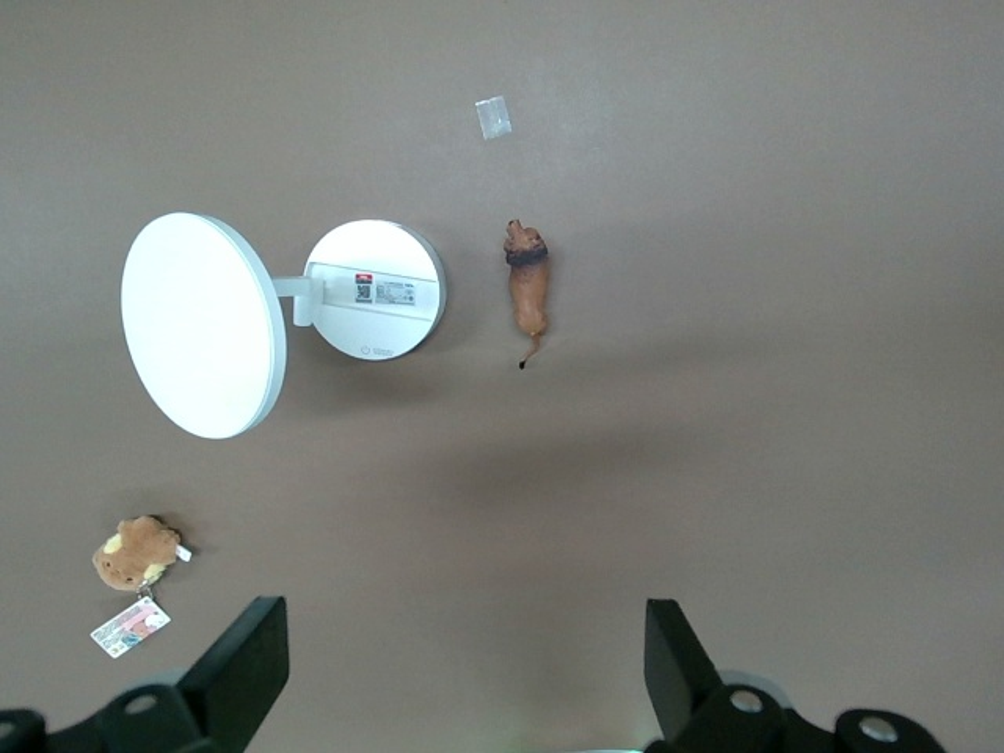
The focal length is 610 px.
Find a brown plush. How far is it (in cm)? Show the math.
Pixel: (134, 557)
Edges: (112, 586), (163, 522)
Size in pixels = sqrt((163 - 112)^2 + (586 - 522)^2) = 82 px
Real size ≈ 7.9 cm
Distance from the camera = focal length * real size / size in pixels = 610 * 7.9 / 82 = 58.8 cm
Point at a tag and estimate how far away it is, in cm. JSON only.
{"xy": [145, 618], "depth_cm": 63.6}
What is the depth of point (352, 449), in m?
0.578
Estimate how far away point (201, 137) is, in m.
0.516
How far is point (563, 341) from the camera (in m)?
0.541
